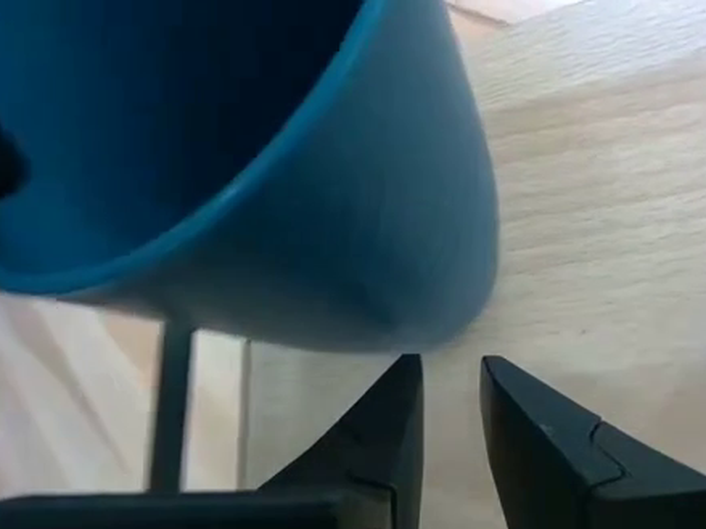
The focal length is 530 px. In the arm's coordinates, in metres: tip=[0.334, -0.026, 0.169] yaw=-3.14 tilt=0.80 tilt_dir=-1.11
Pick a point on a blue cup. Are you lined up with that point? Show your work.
Blue cup: pixel (253, 201)
Going straight down, the gripper lands at: (506, 398)
Gap right in the image ≈ 0.001 m
Gap up in the image ≈ 0.007 m
Image right, in the arm's axes = (cos(yaw), sin(yaw)) = (cos(-3.14), sin(-3.14)) = (-1.000, -0.002)
Image up, in the arm's axes = (-sin(yaw), cos(yaw)) = (0.002, -1.000)
Move = gap right × image right + gap up × image up = 0.001 × (-1.000, -0.002) + 0.007 × (0.002, -1.000) = (-0.001, -0.007) m
Goal = tip + move = (0.334, -0.026) + (-0.001, -0.007) = (0.333, -0.033) m
Length of the move = √((-0.001)² + (-0.007)²) = 0.007 m
Lined up (within 0.02 m)? 0.007 < 0.02, so yes
